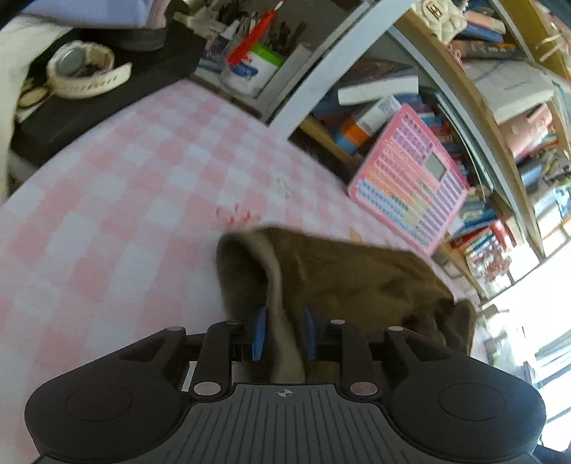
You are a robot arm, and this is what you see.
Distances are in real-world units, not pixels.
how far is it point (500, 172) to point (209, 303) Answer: About 80.4 cm, straight-line.
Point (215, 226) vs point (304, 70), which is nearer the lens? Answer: Pretty sure it's point (215, 226).
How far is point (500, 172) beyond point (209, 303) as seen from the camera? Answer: Depth difference is 37.6 cm.
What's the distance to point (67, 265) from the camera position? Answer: Its depth is about 12.4 cm.
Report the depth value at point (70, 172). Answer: The depth is 15.4 cm.
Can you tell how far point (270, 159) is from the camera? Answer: It's about 36.3 cm away.
